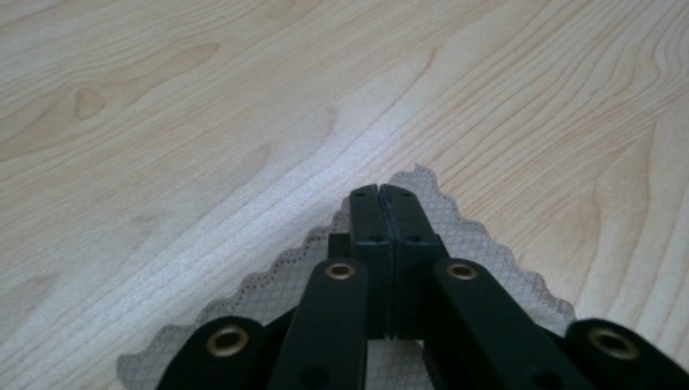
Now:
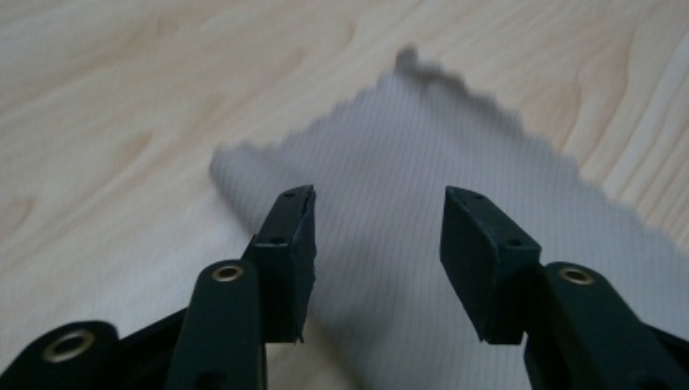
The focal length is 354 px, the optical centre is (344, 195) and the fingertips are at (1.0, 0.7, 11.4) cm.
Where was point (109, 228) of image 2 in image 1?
out of view
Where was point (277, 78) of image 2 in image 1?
[235, 186]
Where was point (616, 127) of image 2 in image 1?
[641, 258]
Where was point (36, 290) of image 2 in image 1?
out of view
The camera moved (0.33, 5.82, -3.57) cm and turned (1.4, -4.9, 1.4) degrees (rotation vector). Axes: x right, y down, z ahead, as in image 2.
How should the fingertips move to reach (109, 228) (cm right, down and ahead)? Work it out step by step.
Same point in image 1: out of view, so can't triangulate
Estimated depth ≈ 13.8 cm
Right of the camera = (x − centre x) × depth / focal length = (109 − 344) × 13.8 / 354 = -9.2 cm
Down from the camera = (y − centre y) × depth / focal length = (228 − 195) × 13.8 / 354 = 1.3 cm
From the fingertips = (right, down, depth) − fingertips = (-9.2, 1.3, 13.8) − (1.0, 0.7, 11.4) = (-10.2, 0.6, 2.4) cm
Between the fingers? no
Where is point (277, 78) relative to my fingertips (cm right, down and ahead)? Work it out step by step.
Same point in image 1: (235, 186)
Lens distortion: small
Without the rotation = (235, 186) rotated by (-1.4, 4.9, -1.4) degrees = (267, 197)
Disparity in y = 197 − 78 = 119 px
Pixels from centre = 197 − 195 = 2 px
Depth = (focal length × move down − pixels from centre × move ahead) / disparity = (354 × 5.82 − 2 × (-3.57)) / 119 = (2060.28 − (-7.14)) / 119 = 2067.42 / 119 = 17.4 cm
Right of the camera = (x − centre x) × depth / focal length = (277 − 344) × 17.4 / 354 = -3.3 cm
Down from the camera = (y − centre y) × depth / focal length = (78 − 195) × 17.4 / 354 = -5.8 cm
From the fingertips = (right, down, depth) − fingertips = (-3.3, -5.8, 17.4) − (1.0, 0.7, 11.4) = (-4.3, -6.5, 6.0) cm
Between the fingers? no
